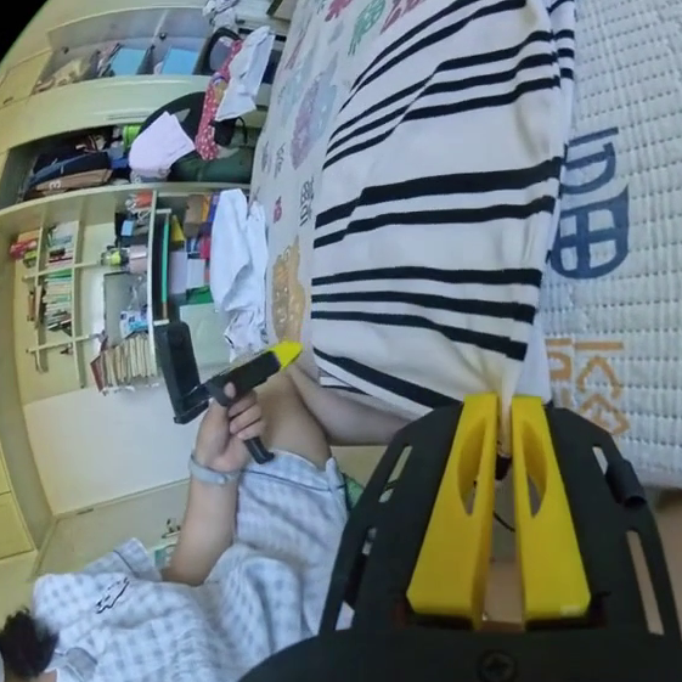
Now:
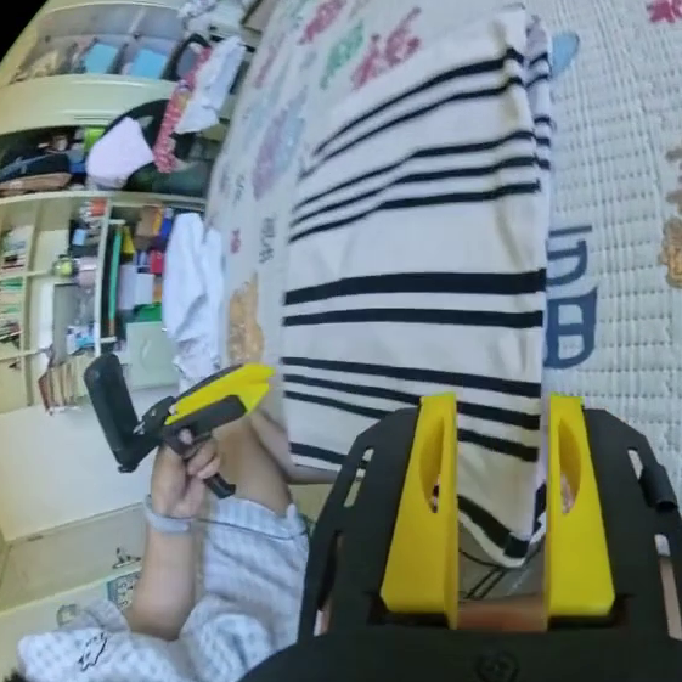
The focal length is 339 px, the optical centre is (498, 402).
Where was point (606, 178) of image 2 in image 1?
[628, 82]
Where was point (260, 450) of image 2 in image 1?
[302, 407]
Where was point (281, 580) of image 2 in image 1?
[314, 530]
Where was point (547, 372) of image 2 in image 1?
[577, 281]
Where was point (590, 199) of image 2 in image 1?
[614, 103]
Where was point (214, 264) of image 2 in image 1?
[258, 235]
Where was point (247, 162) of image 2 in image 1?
[285, 135]
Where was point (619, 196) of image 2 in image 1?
[643, 97]
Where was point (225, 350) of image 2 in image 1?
[270, 315]
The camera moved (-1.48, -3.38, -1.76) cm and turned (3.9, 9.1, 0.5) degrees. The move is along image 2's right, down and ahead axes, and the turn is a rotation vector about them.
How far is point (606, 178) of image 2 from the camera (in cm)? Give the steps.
Match in image 1: (628, 82)
Lens distortion: too large to triangulate
Depth ≈ 16.2 cm
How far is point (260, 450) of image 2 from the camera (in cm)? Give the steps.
Match in image 1: (302, 407)
Lens distortion: too large to triangulate
Depth ≈ 47.4 cm
